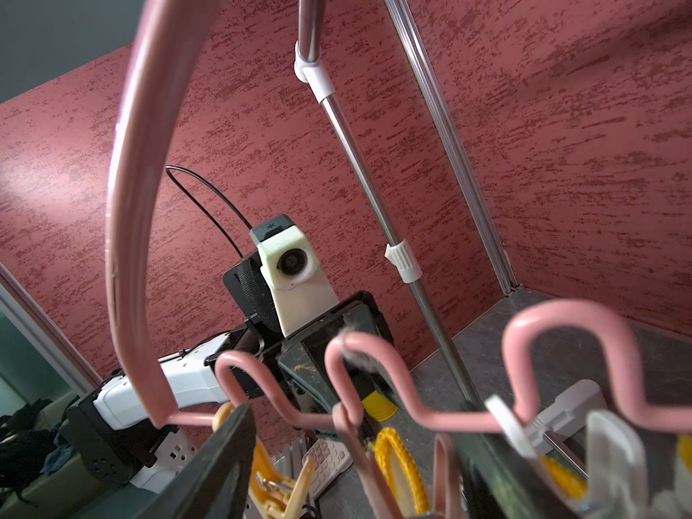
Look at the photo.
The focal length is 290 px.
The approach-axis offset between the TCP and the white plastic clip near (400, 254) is 0.273 m.
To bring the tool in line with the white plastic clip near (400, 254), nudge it right.
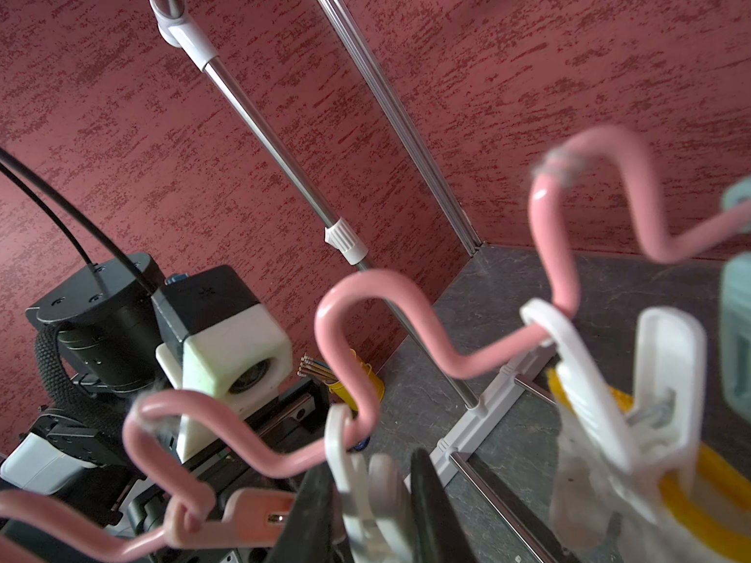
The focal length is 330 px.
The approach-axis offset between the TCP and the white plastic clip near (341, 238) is 0.301 m.
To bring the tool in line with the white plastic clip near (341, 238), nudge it left.
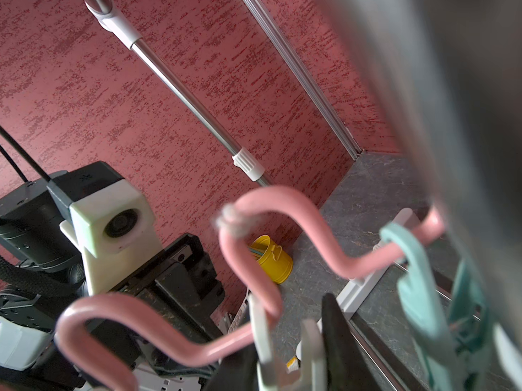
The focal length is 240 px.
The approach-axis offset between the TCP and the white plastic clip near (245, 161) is 0.280 m.
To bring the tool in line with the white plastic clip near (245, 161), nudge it left.
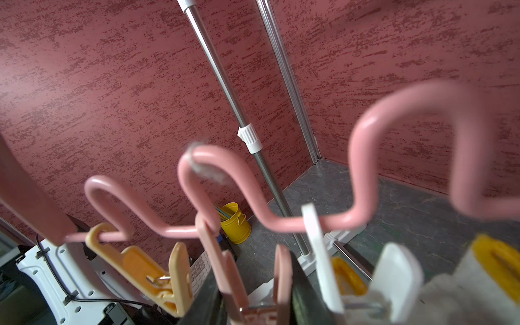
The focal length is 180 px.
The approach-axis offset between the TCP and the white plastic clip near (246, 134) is 0.251 m.
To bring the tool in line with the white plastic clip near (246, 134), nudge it left.
